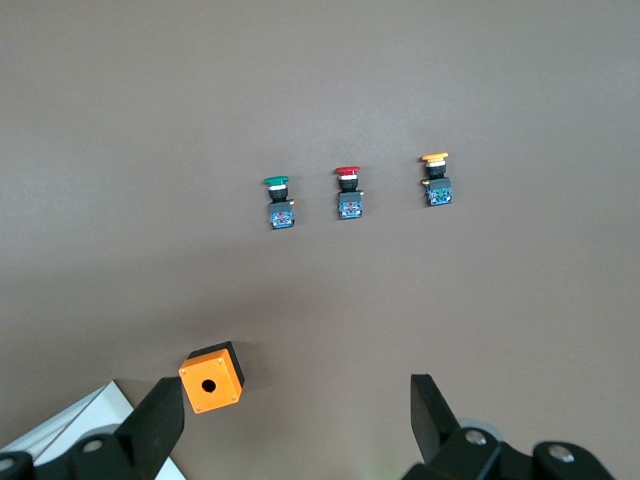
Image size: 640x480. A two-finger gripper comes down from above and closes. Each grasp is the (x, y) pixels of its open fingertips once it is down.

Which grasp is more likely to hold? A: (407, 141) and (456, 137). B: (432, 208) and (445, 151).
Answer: B

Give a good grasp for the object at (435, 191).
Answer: [[415, 183], [451, 177]]

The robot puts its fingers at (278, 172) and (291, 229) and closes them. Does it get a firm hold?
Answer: Yes

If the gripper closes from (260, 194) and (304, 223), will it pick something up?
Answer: Yes

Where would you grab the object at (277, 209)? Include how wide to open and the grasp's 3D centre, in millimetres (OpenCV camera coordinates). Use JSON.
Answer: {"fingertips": [[263, 203], [298, 199]], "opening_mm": 53, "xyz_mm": [-64, -61, 599]}

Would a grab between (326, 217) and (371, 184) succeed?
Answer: Yes

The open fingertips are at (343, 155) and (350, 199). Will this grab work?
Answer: No

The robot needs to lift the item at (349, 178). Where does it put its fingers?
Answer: [[332, 193], [367, 191]]

